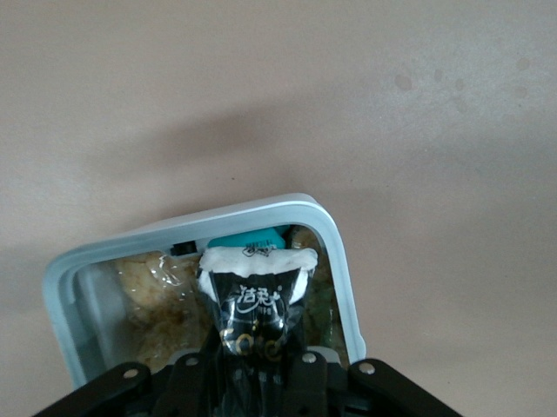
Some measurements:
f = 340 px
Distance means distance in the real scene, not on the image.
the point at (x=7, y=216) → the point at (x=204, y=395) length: 27.9 cm
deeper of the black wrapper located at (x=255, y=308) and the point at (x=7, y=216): the point at (x=7, y=216)
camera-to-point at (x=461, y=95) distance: 25.5 cm
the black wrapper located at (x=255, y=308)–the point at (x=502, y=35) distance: 27.2 cm
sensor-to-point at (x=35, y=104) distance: 26.9 cm
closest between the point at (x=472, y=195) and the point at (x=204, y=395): the point at (x=204, y=395)
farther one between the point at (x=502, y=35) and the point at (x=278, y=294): the point at (x=502, y=35)
